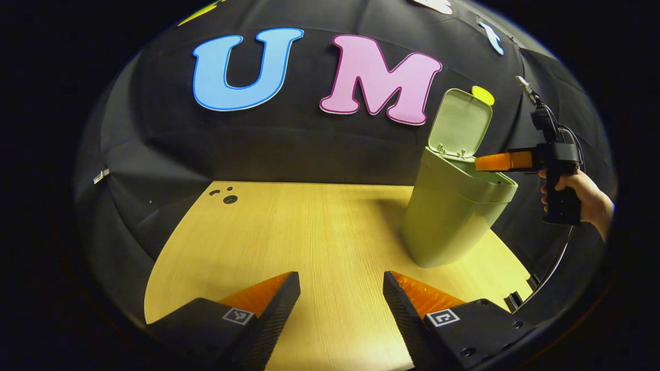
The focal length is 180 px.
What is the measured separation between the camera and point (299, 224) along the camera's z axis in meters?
0.489

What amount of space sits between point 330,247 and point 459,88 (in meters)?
0.716

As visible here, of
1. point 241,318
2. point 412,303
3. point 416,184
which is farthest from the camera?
point 416,184

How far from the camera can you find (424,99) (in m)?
0.451

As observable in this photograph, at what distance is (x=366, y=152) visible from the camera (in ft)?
1.941

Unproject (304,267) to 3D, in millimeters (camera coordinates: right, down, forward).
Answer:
(-58, 204, 357)

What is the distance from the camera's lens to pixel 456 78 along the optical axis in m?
0.395

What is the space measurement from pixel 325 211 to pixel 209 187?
477 mm

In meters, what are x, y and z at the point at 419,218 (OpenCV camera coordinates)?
(0.217, 0.089, 0.394)

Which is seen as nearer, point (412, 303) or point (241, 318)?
point (241, 318)

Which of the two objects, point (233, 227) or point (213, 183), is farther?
point (213, 183)

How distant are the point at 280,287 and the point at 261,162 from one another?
54.2 centimetres

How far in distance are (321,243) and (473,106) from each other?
56.2cm

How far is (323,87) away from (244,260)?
0.529 m

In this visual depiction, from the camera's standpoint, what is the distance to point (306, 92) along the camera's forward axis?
16.91 inches

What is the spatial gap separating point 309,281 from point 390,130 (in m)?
0.531

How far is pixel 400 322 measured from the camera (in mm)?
77

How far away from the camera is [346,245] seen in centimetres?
43.0

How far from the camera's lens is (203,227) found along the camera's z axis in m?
0.419

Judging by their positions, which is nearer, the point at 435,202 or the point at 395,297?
the point at 395,297

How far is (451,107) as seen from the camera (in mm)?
314

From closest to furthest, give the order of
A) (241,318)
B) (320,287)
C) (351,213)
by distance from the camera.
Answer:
(241,318), (320,287), (351,213)

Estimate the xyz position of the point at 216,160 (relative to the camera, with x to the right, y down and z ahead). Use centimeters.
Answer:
(-40.6, -10.5, 54.8)
